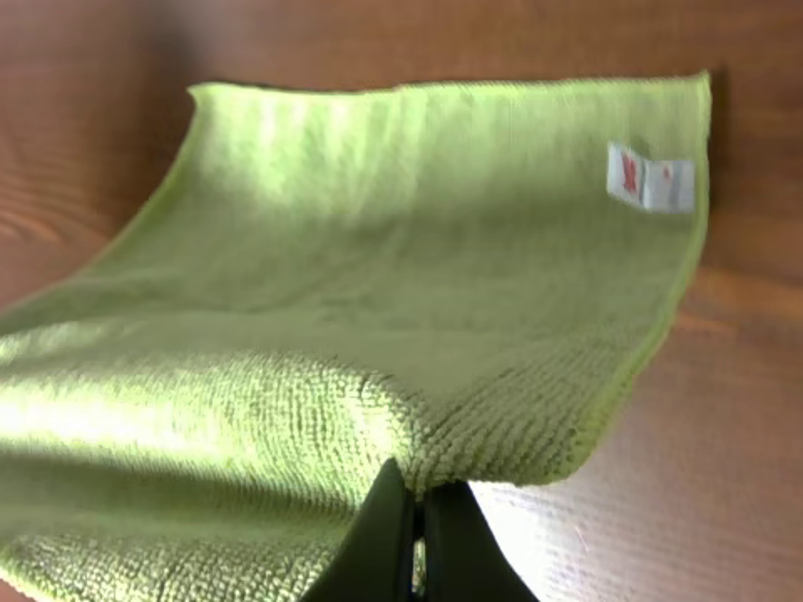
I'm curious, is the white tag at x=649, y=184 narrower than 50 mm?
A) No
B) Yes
B
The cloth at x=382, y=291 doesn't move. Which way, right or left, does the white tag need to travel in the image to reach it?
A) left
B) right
A
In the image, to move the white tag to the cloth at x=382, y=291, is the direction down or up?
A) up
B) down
B
